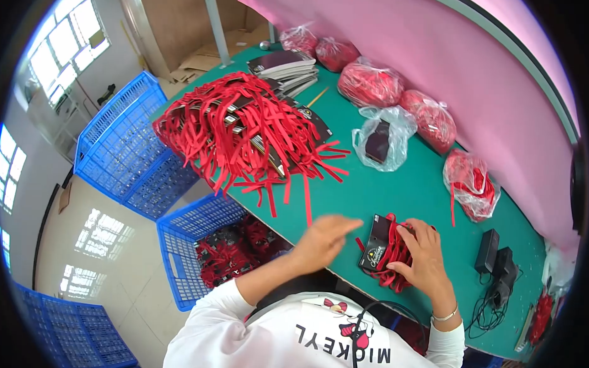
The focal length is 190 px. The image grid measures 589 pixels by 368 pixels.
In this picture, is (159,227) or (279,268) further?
(159,227)

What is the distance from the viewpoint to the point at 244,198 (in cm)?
46.1

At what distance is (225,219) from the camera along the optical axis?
1.253 meters

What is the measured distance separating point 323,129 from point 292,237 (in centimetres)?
32.6

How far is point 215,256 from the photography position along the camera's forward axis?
1144 mm

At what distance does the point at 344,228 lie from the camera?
337 mm

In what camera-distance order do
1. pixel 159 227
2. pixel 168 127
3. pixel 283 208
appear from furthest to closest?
pixel 159 227 → pixel 168 127 → pixel 283 208

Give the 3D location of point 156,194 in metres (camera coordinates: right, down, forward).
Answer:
(-1.221, 0.095, 1.381)

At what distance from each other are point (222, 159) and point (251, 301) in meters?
0.368

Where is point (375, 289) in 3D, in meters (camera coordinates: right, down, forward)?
(0.184, 0.242, 0.362)

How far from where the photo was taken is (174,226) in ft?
3.430

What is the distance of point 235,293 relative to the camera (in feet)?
1.106

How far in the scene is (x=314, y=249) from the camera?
33.0cm

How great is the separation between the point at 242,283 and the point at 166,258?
0.784 metres

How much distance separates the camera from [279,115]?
1.662 feet

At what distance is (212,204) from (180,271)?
47.2 cm

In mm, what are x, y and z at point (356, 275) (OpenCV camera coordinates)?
(137, 204, 380)

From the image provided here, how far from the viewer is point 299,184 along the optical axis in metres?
0.478

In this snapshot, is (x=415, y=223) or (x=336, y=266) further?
(x=336, y=266)

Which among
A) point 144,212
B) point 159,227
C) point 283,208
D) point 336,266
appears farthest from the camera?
point 144,212

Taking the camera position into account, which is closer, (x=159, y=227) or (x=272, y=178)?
(x=272, y=178)

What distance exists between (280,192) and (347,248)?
0.206 meters

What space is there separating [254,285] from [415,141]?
0.642 meters
